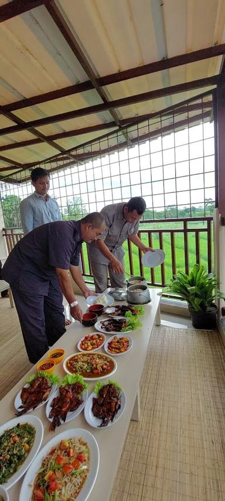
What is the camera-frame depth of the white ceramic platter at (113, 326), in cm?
141.8
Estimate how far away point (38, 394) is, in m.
0.938
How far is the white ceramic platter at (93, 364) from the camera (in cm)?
104.4
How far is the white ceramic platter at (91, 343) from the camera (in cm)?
124.0
